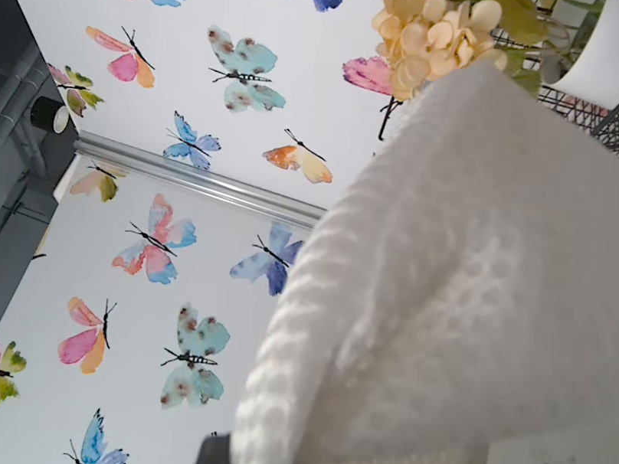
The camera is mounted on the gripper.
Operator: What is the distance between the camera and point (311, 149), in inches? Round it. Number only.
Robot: 30
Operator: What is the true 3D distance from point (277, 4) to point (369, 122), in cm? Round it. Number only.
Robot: 20
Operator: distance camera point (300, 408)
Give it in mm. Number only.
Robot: 79
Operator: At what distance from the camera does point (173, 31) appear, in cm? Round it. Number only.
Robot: 63
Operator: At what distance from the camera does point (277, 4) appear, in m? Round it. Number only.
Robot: 0.55
